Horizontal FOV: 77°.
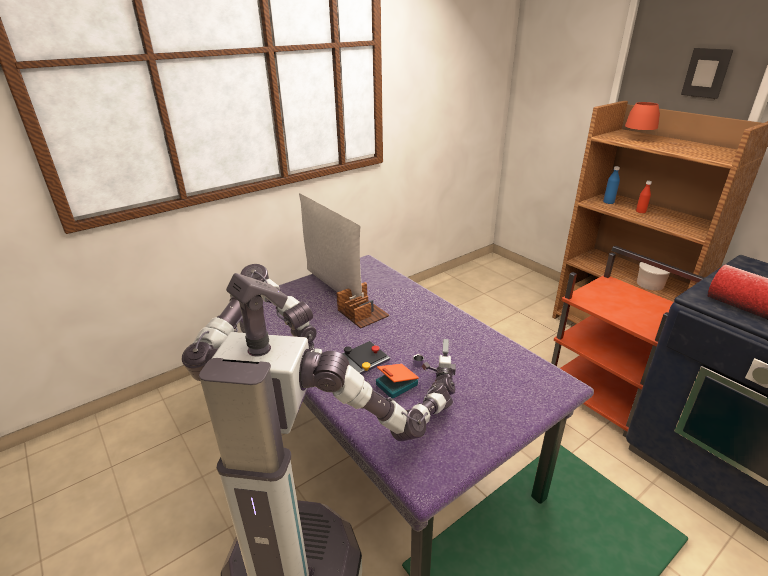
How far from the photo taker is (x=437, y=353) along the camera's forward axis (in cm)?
216.1

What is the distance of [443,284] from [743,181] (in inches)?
86.79

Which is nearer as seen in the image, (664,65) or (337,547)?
(337,547)

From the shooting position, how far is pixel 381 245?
378.4 cm

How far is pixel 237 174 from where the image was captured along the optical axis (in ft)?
9.29

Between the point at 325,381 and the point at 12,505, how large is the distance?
2.06m

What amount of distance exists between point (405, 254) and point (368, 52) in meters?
1.57

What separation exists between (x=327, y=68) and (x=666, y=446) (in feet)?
9.18

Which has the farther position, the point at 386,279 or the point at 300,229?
the point at 300,229

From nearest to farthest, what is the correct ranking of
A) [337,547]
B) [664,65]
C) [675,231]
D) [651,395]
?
1. [337,547]
2. [651,395]
3. [675,231]
4. [664,65]

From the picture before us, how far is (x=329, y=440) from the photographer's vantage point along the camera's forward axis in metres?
2.69

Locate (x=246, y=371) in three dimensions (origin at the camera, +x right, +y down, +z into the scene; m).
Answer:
(-0.365, 0.221, 1.268)

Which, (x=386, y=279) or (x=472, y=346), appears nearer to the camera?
(x=472, y=346)

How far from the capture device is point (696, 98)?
291.0 centimetres

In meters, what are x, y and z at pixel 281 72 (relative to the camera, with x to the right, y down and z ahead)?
(-0.589, -1.239, 2.751)

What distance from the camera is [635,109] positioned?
2.82 m

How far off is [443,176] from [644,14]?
166.5 cm

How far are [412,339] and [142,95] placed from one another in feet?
5.90

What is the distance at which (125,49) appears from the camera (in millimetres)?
2262

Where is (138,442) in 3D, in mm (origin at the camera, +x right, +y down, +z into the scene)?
(-1381, 869, 2692)

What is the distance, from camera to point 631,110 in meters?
2.85

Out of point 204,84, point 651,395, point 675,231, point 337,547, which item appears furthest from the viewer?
point 675,231

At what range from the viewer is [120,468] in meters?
2.54
